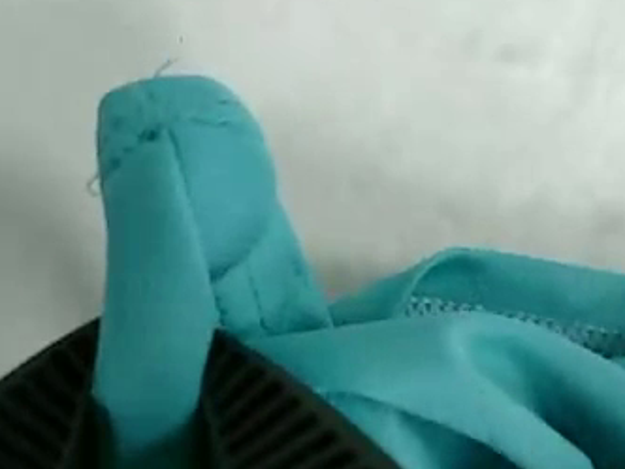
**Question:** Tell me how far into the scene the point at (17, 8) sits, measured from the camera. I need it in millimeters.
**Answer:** I'd say 189 millimeters.

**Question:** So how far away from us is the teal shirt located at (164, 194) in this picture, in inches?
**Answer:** 4.8 inches or so.

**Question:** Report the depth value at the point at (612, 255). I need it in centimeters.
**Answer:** 19.4 centimeters from the camera.

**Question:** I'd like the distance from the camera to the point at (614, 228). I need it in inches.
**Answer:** Maybe 7.7 inches.

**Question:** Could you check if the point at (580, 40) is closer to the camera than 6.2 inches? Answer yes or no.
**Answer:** no

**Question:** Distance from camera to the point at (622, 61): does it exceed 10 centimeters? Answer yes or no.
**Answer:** yes

